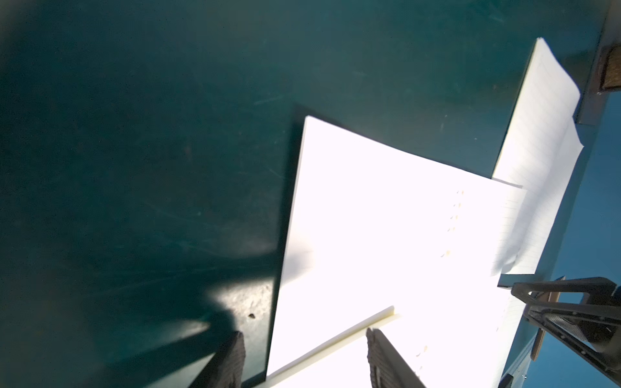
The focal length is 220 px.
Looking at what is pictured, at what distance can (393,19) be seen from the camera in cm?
10.6

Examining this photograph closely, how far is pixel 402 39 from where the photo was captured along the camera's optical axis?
0.364 feet

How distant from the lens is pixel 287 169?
0.094 metres

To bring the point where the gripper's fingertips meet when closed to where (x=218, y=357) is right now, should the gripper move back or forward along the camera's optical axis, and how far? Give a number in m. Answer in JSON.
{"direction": "back", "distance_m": 0.021}

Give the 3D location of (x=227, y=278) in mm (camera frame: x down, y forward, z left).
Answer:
(29, 91, 33)

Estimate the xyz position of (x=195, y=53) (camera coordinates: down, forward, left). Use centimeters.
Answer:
(-4.5, 7.0, 3.6)

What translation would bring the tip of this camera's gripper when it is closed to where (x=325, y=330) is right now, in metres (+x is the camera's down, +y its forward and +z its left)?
(0.019, 0.033, -0.011)

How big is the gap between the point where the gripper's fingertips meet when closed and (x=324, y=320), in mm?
35

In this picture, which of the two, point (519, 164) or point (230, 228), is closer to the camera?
point (230, 228)

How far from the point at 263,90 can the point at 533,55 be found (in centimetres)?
25.4

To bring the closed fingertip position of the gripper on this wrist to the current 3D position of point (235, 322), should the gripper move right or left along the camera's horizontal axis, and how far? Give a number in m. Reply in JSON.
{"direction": "left", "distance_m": 0.033}

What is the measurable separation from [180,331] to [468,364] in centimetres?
37.5

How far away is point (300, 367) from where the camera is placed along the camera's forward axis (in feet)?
0.404

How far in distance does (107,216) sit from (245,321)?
6.7cm

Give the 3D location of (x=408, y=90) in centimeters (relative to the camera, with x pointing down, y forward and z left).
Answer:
(-6.0, 12.1, -5.6)

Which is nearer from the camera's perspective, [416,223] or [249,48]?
[249,48]

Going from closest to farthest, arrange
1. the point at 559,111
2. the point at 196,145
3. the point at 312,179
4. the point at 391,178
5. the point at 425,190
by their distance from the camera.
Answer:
the point at 196,145 → the point at 312,179 → the point at 391,178 → the point at 425,190 → the point at 559,111

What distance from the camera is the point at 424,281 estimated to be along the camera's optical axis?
0.177 m

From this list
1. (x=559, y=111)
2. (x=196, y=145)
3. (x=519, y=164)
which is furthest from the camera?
(x=559, y=111)

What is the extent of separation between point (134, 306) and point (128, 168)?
4.5cm

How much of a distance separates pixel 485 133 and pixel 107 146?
0.238 meters

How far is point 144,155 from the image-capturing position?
2.70 inches

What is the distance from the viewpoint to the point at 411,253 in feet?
0.516

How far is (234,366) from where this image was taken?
7.7cm

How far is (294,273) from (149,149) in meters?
0.076

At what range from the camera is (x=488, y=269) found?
24.9 centimetres

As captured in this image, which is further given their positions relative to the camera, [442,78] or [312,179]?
[442,78]
